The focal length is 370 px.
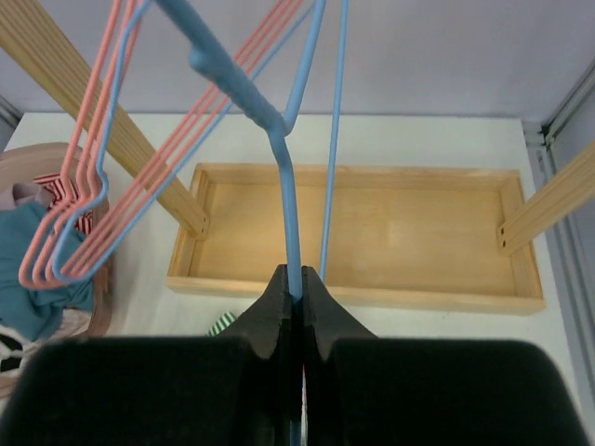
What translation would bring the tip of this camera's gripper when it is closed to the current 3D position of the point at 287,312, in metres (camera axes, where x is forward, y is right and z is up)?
(-0.054, -0.002, -0.003)

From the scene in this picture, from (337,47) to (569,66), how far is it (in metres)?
0.397

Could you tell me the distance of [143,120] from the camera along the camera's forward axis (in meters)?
0.807

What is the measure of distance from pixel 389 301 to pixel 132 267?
17.68 inches

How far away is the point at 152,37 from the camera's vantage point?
634 millimetres

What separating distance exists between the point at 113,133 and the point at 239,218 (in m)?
0.311

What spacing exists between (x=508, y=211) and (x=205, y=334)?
0.544 m

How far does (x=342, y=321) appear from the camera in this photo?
88mm

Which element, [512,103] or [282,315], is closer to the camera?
[282,315]

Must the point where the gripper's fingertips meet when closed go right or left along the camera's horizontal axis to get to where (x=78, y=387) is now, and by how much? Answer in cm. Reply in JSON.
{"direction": "left", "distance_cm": 1.8}

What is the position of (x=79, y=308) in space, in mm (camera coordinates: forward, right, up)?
(563, -347, -128)

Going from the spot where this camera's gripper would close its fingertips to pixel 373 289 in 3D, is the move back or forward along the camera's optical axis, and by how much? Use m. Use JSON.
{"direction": "forward", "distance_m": 0.395}

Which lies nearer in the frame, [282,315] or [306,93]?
[282,315]

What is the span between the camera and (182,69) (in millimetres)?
693

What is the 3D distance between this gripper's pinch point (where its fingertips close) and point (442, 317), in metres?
0.490

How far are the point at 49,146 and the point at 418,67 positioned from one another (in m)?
0.681

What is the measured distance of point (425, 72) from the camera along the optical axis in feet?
2.133

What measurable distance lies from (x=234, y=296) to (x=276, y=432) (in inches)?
21.76

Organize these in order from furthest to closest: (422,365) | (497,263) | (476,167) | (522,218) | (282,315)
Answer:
(476,167) > (497,263) > (522,218) > (282,315) > (422,365)

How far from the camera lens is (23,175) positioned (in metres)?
0.674

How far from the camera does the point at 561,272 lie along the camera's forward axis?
600mm

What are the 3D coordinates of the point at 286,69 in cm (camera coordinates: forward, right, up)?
(67.3, -2.7, 29.3)

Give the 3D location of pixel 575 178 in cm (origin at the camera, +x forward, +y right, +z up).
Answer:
(40.7, 31.0, 5.4)

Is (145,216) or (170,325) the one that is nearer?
(170,325)

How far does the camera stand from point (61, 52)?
30.6cm

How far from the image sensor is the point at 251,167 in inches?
26.17

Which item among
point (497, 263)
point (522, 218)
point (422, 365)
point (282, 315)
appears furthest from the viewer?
point (497, 263)
